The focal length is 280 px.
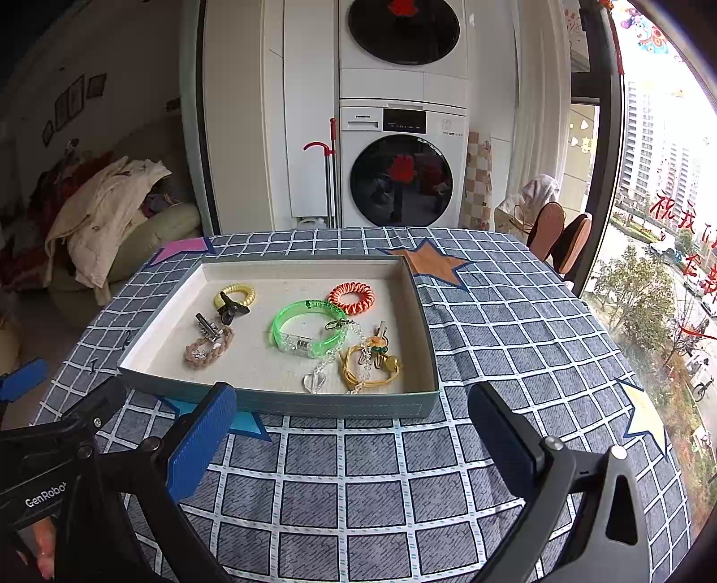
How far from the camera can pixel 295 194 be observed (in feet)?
4.30

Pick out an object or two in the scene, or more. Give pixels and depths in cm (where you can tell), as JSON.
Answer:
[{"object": "green translucent bangle", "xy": [309, 326]}, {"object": "shallow grey-green box", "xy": [278, 402], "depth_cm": 18.9}, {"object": "grey checked cloth", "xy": [515, 350], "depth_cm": 25.3}, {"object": "yellow coil hair tie", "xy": [237, 288]}, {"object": "braided beige bracelet", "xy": [206, 350]}, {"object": "orange coil tie", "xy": [352, 295]}]

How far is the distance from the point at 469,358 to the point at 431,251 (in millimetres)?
238

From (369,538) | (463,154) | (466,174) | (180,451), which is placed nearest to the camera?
(180,451)

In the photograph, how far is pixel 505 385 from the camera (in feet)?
0.72

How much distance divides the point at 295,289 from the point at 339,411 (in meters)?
0.19

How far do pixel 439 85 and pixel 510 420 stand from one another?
1.35 meters

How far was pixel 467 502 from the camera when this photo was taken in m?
0.14

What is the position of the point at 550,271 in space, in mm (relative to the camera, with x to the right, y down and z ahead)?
(347, -60, 387)

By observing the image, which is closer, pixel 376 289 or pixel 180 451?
pixel 180 451

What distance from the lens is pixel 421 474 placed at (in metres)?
0.16

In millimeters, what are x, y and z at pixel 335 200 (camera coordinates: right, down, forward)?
(-69, -470, 1161)

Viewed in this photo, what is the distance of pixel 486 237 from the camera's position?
492 millimetres

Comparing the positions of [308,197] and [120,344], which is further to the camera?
[308,197]

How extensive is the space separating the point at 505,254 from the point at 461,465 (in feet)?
1.31

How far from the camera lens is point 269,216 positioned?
1064 millimetres

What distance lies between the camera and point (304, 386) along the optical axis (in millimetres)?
226

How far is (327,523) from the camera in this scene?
13.5cm
